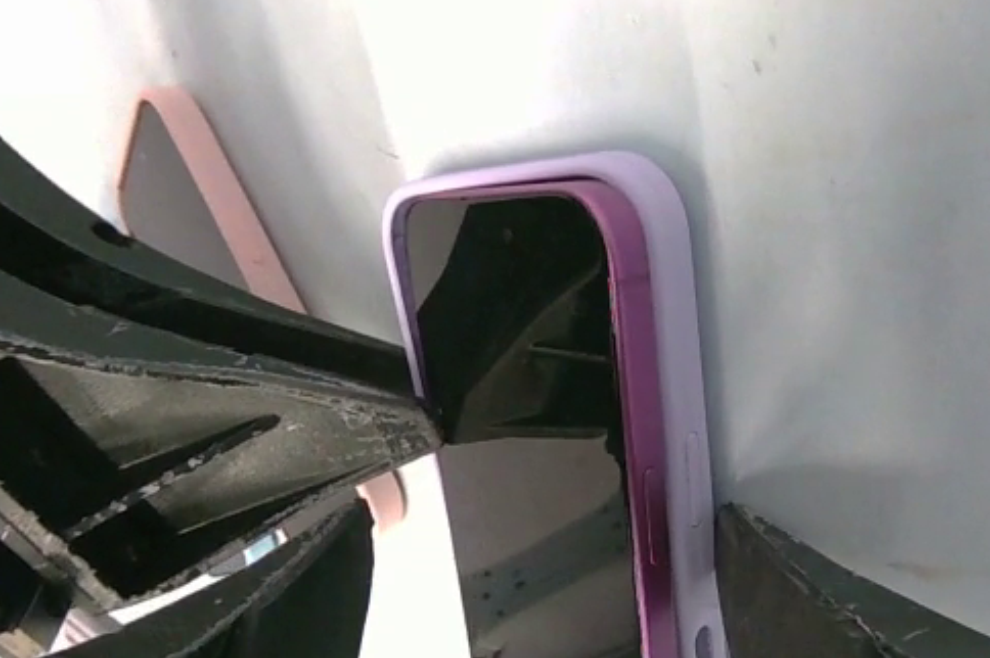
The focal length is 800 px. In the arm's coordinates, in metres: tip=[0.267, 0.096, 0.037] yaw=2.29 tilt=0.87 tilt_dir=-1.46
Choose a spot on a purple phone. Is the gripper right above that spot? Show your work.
Purple phone: pixel (557, 511)
Spot straight below the gripper: (566, 505)
Offset right in the picture ≈ -0.003 m
Offset up in the picture ≈ -0.003 m
Picture right, in the arm's axes = (cos(yaw), sin(yaw)) = (cos(2.29), sin(2.29)) = (-0.659, 0.752)
Picture up, in the arm's axes = (-sin(yaw), cos(yaw)) = (-0.752, -0.659)
Move = offset right × picture right + offset up × picture up = -0.003 × (-0.659, 0.752) + (-0.003) × (-0.752, -0.659) = (0.004, 0.000) m
Target = tip + move = (0.267, 0.096) + (0.004, 0.000) = (0.271, 0.096) m
Length of the move = √(0.004² + 0.000²) = 0.004 m
Lined up (within 0.02 m)? 0.004 < 0.02, so yes
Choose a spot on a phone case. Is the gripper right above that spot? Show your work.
Phone case: pixel (612, 211)
Spot straight below the gripper: (566, 505)
Offset right in the picture ≈ 0.009 m
Offset up in the picture ≈ 0.056 m
Picture right, in the arm's axes = (cos(yaw), sin(yaw)) = (cos(2.29), sin(2.29)) = (-0.659, 0.752)
Picture up, in the arm's axes = (-sin(yaw), cos(yaw)) = (-0.752, -0.659)
Move = offset right × picture right + offset up × picture up = 0.009 × (-0.659, 0.752) + 0.056 × (-0.752, -0.659) = (-0.048, -0.030) m
Target = tip + move = (0.267, 0.096) + (-0.048, -0.030) = (0.219, 0.066) m
Length of the move = √((-0.048)² + (-0.030)²) = 0.057 m
Lined up (within 0.02 m)? 0.057 ≥ 0.02, so no
